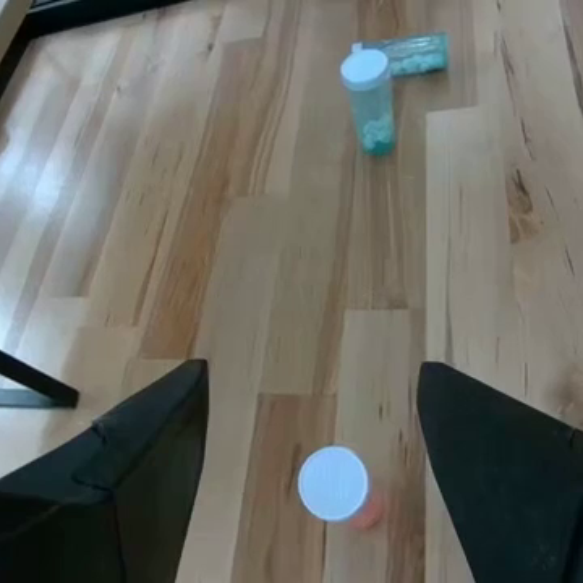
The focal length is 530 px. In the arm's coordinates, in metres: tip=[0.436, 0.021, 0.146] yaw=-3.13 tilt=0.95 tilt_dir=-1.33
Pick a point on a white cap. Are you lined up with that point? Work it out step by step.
White cap: at (332, 485)
Where the gripper would land if it went straight down: (408, 514)
Gap right in the image ≈ -0.020 m
Gap up in the image ≈ 0.001 m
Image right, in the arm's axes = (cos(yaw), sin(yaw)) = (cos(-3.13), sin(-3.13)) = (-1.000, -0.012)
Image up, in the arm's axes = (-sin(yaw), cos(yaw)) = (0.012, -1.000)
Move = gap right · image right + gap up · image up = -0.020 · (-1.000, -0.012) + 0.001 · (0.012, -1.000) = (0.020, -0.001) m
Goal = tip + move = (0.436, 0.021) + (0.020, -0.001) = (0.456, 0.020) m
Length of the move = √(0.020² + (-0.001)²) = 0.02002 m
Lined up (within 0.02 m)? 0.02002 ≥ 0.02, so no
